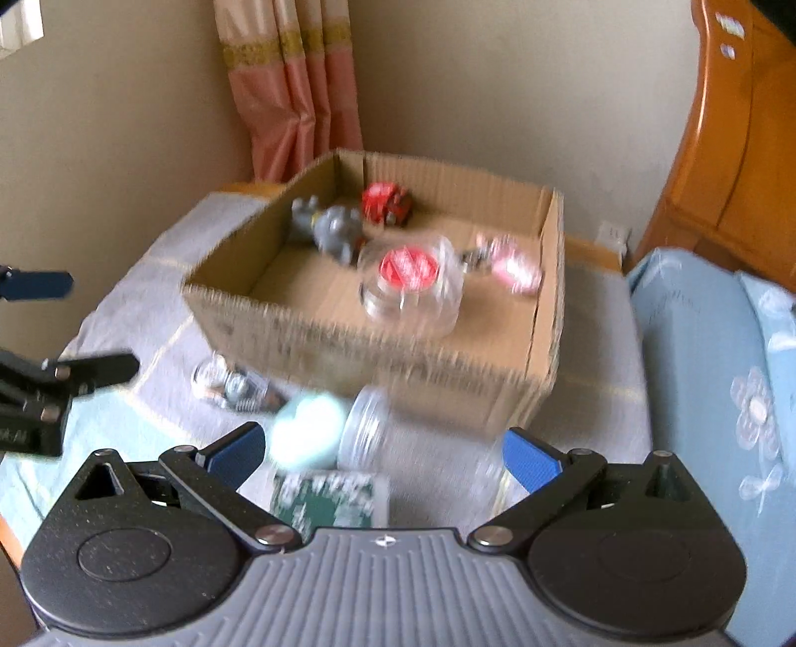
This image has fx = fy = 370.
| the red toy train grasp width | 5.2 cm |
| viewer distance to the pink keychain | 30.0 cm |
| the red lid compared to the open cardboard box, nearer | the open cardboard box |
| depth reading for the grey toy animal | 30.7 cm |
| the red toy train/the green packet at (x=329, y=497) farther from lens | the red toy train |
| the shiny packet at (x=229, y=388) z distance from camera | 26.3 cm |
